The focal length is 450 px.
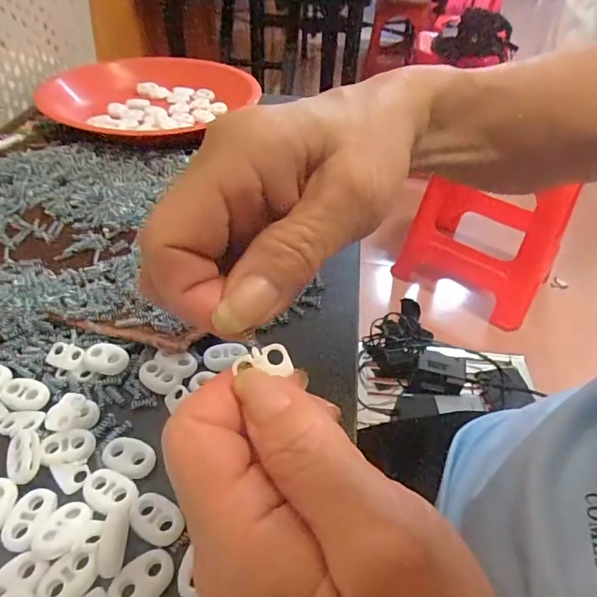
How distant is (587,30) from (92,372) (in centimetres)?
242.5

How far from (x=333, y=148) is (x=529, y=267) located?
1.26 m

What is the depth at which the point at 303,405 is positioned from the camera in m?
0.13

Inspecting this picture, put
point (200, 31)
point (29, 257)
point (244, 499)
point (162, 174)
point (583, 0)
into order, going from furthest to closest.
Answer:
point (583, 0) > point (200, 31) > point (162, 174) > point (29, 257) > point (244, 499)

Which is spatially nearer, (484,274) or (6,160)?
(6,160)

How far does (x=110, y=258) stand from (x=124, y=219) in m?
0.04

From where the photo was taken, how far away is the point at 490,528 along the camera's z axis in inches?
9.30

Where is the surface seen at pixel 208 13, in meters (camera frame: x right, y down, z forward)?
(-0.218, -0.689, 1.088)

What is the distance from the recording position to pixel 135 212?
0.31 meters

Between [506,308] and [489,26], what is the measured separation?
3.651ft

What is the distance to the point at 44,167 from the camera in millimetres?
345

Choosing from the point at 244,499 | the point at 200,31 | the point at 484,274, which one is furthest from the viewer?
the point at 484,274

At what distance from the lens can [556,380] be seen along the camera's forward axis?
147.8 cm

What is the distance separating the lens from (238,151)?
136 millimetres

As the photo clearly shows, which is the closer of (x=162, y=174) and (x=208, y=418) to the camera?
(x=208, y=418)

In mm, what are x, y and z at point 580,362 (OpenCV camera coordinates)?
(932, 210, 1484)

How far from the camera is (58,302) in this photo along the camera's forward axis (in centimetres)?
24.3

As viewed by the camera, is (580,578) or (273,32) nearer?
(580,578)

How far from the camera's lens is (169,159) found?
364 mm

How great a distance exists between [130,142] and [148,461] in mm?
289

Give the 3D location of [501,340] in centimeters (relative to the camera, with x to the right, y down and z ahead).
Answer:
(68.0, 14.2, 150.8)

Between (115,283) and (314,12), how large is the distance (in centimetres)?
117.2

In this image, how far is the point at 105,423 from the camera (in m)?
0.20
